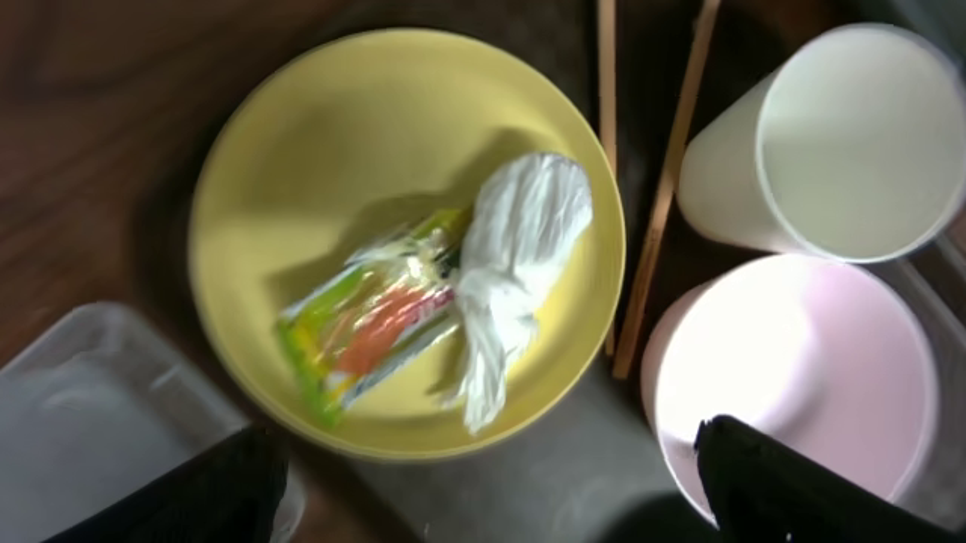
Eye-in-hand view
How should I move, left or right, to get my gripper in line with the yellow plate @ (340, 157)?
left
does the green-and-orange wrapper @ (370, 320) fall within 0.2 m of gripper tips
yes
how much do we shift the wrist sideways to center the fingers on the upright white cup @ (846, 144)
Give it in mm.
right: 139 mm
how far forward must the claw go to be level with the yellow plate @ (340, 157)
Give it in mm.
154 mm
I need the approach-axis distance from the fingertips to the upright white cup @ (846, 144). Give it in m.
0.119 m
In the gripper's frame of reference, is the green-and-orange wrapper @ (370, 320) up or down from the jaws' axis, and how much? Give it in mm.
down: 38 mm
